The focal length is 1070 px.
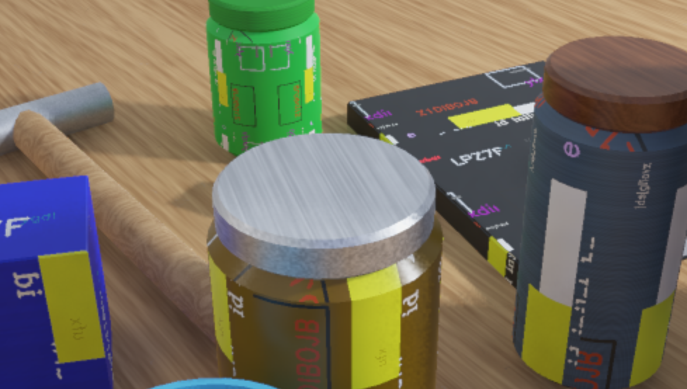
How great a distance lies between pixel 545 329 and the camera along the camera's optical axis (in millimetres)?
454

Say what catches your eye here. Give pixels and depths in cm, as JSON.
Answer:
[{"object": "jar", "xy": [263, 59], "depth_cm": 60.6}]

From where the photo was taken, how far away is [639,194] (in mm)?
408

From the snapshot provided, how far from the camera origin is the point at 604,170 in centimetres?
40.4

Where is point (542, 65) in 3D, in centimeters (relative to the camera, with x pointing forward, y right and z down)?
(72.5, 13.4, -8.7)

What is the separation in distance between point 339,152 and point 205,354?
161mm

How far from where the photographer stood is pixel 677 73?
40.9cm

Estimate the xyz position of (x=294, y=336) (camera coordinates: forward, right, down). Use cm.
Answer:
(33.7, -1.6, 4.5)

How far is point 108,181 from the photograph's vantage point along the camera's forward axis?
1.894 feet

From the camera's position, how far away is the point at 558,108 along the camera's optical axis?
411mm

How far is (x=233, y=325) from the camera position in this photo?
1.148ft

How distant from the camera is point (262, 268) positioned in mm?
332
